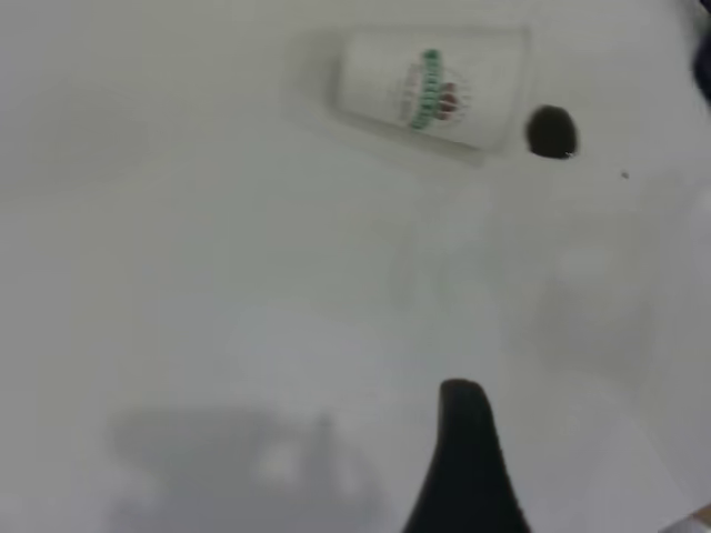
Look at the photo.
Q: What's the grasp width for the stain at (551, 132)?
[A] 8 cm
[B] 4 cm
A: B
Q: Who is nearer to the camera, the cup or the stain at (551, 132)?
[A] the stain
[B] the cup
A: B
